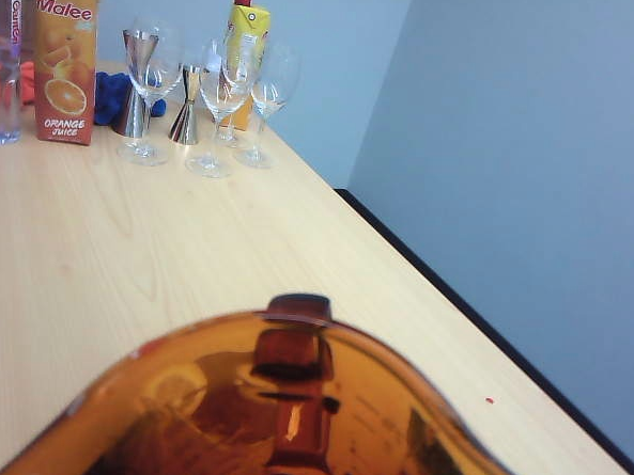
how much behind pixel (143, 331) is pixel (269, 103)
373 millimetres

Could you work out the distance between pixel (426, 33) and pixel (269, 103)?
1599 millimetres

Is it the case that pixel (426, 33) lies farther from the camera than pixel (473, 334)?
Yes

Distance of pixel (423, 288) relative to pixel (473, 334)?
94 millimetres

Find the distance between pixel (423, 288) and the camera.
677 millimetres

